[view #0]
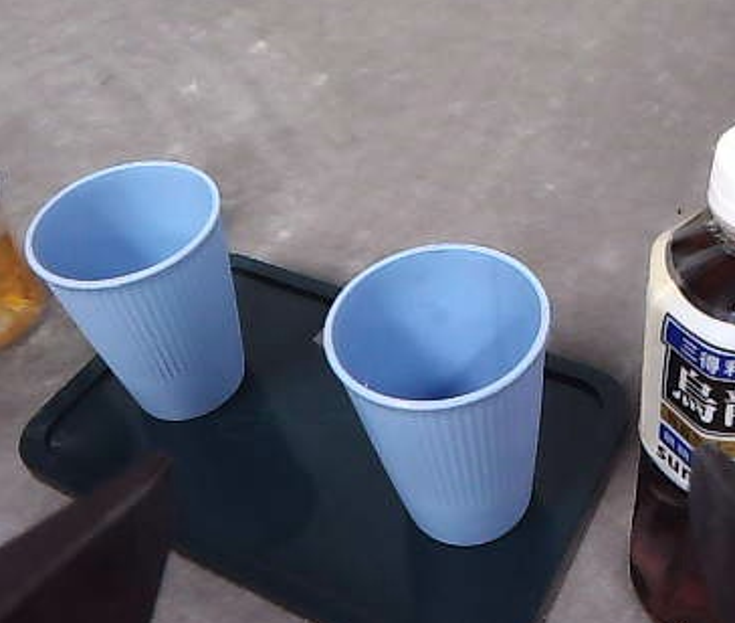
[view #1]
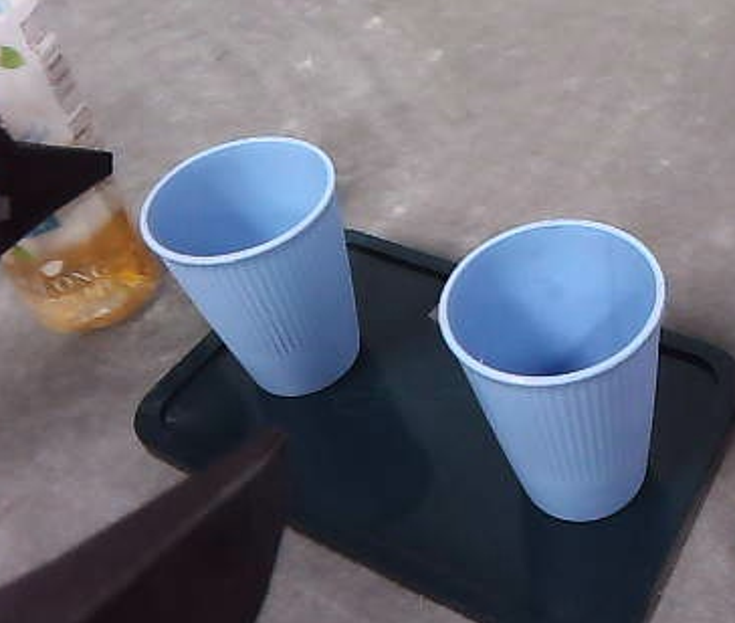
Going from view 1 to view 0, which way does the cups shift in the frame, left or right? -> left
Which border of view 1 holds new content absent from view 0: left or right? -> left
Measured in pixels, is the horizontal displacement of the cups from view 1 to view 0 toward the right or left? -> left
